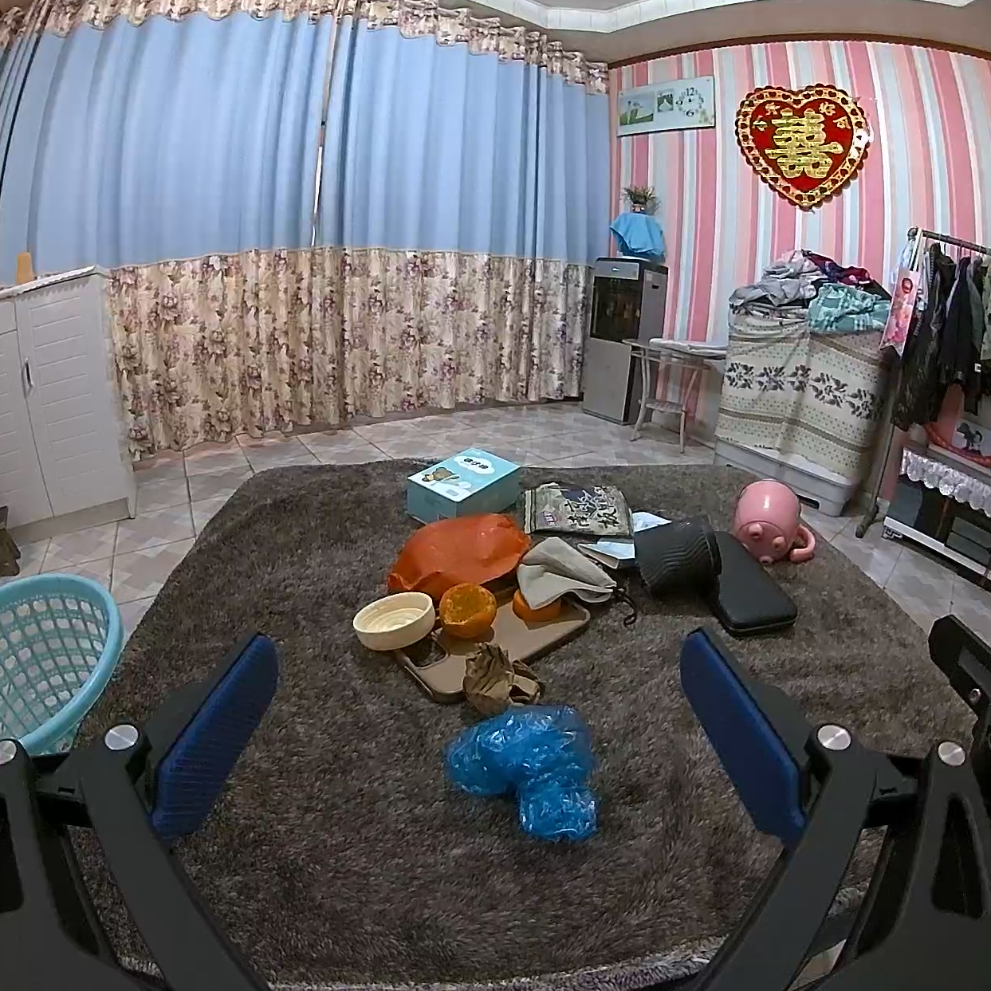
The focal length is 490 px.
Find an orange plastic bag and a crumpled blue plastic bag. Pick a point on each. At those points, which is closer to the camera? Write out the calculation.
Orange plastic bag: at (461, 552), depth ≈ 40.3 cm
Crumpled blue plastic bag: at (528, 764), depth ≈ 21.3 cm
Comparison: 21.3 < 40.3
Answer: crumpled blue plastic bag
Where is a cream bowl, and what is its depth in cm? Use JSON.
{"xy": [395, 620], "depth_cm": 34.8}
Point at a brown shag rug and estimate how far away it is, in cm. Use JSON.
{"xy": [333, 827], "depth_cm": 20.9}
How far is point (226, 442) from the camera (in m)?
2.230
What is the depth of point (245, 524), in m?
0.487
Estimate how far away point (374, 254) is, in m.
2.263
